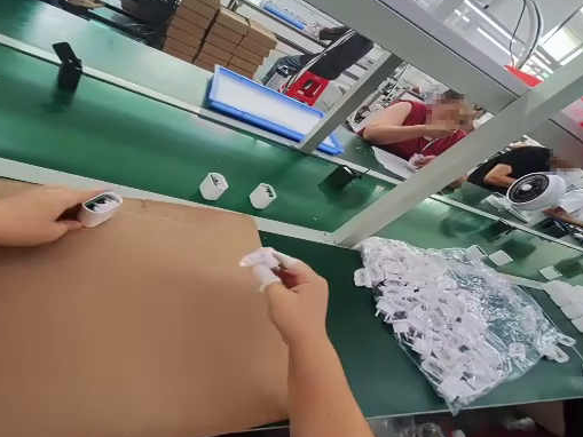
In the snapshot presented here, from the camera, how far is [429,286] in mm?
731

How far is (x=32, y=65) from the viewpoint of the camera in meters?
0.690

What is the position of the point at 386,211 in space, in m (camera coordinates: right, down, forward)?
(0.173, -0.018, 0.647)

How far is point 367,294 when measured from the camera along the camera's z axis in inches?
25.67

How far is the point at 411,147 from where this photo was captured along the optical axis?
1.533m

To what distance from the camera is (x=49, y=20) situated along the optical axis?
90.7cm

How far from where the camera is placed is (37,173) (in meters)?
0.451

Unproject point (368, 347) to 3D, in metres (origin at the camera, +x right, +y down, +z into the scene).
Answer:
(0.124, 0.274, 0.588)

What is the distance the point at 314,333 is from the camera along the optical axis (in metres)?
0.373

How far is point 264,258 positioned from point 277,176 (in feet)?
1.870

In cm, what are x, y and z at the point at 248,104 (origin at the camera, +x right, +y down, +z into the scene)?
(-12.1, -43.6, 101.4)

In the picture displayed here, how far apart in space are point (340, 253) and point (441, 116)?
1144 millimetres

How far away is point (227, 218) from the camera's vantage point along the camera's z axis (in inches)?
24.25

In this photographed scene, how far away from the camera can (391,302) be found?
25.17 inches

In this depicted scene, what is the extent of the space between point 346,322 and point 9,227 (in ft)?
1.642
